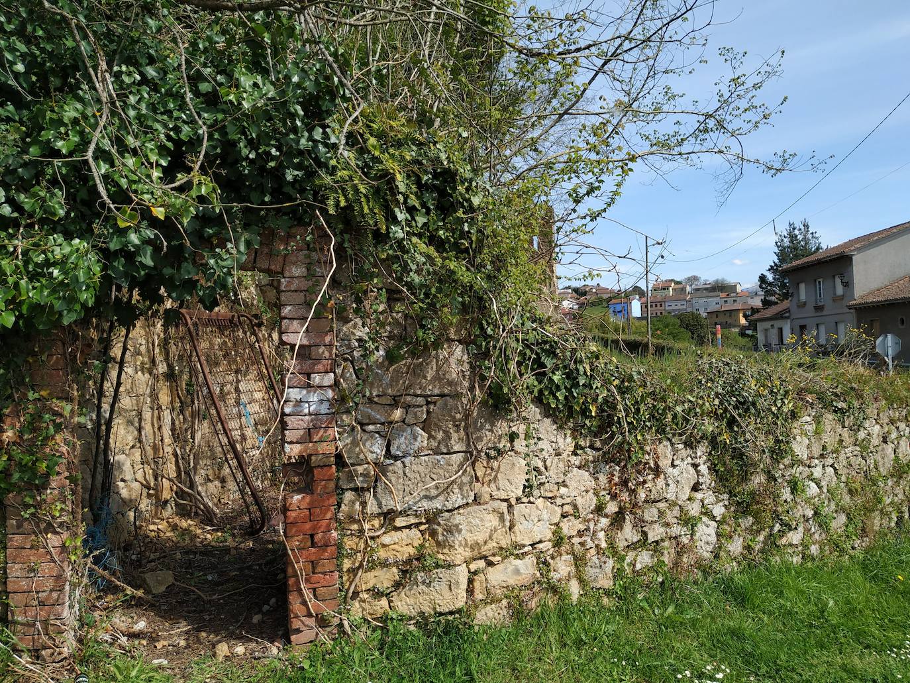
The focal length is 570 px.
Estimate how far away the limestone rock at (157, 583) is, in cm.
453.1
